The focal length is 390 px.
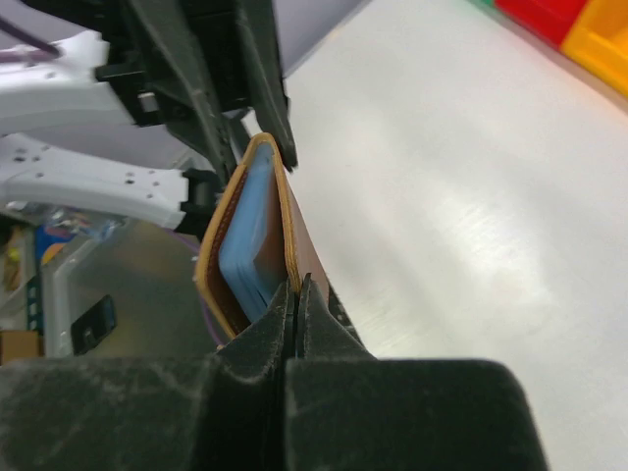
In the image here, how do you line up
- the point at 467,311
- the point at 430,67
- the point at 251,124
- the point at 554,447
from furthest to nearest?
the point at 251,124
the point at 430,67
the point at 467,311
the point at 554,447

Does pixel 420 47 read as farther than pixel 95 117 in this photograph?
Yes

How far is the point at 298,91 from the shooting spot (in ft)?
2.179

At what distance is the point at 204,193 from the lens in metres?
0.496

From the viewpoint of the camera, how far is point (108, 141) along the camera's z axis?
2.316 feet

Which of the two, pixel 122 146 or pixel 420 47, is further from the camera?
pixel 122 146

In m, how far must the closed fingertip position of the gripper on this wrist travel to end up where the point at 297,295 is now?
0.022

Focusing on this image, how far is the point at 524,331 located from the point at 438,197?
0.180 meters

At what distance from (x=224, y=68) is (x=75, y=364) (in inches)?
8.06

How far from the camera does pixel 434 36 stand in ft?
1.824

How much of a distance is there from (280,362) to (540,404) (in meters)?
0.382

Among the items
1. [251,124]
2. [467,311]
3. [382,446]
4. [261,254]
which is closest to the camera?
[382,446]

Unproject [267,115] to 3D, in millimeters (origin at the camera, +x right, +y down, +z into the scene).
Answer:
(-22, -54, 171)

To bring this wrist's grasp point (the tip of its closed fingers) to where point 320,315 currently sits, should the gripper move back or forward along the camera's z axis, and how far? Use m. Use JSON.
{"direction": "back", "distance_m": 0.044}

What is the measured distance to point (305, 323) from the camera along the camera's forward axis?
9.9 cm

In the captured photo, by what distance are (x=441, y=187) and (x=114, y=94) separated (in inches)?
14.34

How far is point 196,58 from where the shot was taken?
0.162 metres

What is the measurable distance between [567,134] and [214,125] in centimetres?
42.0

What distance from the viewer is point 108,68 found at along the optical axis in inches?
11.16

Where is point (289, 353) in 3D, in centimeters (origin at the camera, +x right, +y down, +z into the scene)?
(-0.6, 2.5, 8.4)

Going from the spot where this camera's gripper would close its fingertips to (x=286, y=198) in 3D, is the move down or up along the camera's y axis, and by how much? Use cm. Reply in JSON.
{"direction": "up", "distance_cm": 3.5}

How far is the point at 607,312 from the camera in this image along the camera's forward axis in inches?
13.99

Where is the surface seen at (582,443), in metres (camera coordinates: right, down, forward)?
(0.234, 0.181, 0.336)

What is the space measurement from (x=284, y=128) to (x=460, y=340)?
1.111ft

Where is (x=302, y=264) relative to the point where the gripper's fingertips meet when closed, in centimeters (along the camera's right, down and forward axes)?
(0.1, -0.9, -0.1)

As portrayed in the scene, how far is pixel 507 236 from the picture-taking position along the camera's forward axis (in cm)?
42.0

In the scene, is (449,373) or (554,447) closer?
(449,373)
